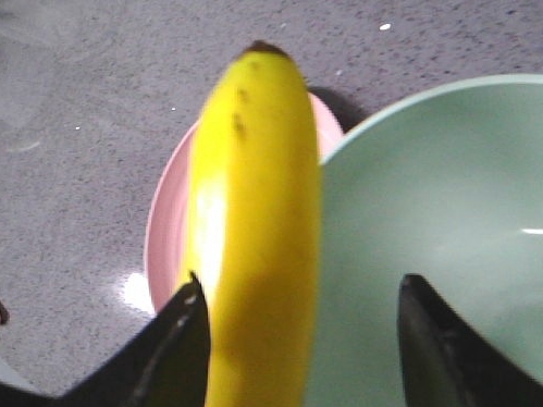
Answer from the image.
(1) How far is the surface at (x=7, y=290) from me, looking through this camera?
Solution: roughly 63.3 cm
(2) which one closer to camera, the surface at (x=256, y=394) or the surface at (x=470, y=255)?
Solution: the surface at (x=256, y=394)
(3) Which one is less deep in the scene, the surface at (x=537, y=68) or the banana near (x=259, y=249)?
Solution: the banana near (x=259, y=249)
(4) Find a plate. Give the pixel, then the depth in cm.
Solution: (x=165, y=217), 43.6 cm
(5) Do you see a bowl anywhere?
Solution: yes
